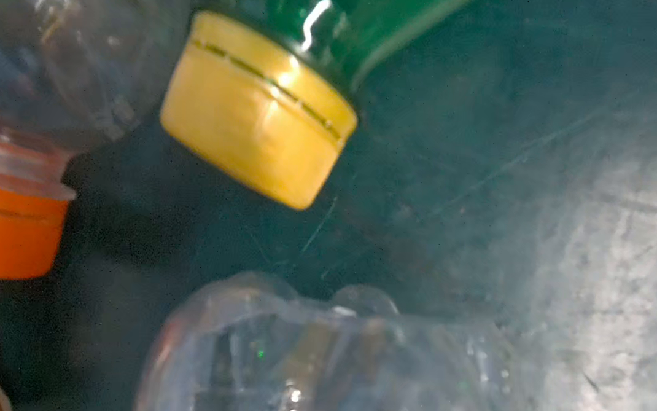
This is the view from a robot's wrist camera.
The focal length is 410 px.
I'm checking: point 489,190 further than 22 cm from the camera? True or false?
False

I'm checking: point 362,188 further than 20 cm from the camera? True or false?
False

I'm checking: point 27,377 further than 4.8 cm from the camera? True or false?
True

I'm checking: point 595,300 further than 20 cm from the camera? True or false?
False

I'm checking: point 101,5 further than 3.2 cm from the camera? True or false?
True

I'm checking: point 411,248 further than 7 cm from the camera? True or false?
True

